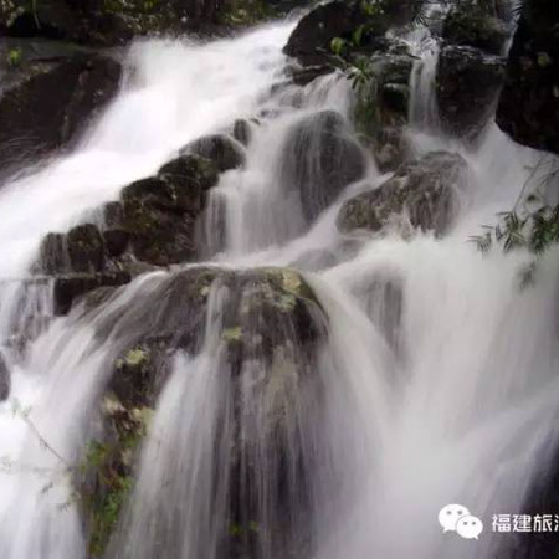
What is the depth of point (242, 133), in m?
7.406
